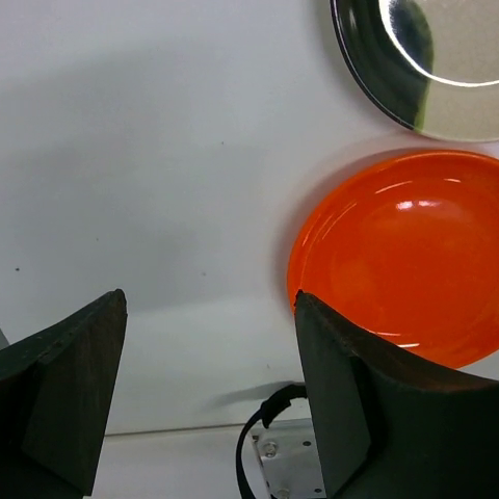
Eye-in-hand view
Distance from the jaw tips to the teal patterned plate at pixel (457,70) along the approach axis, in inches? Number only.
4.4

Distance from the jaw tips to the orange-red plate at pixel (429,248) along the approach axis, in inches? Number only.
2.8

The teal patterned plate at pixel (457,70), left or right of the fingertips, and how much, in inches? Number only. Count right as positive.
4.7

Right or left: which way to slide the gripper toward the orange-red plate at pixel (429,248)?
right

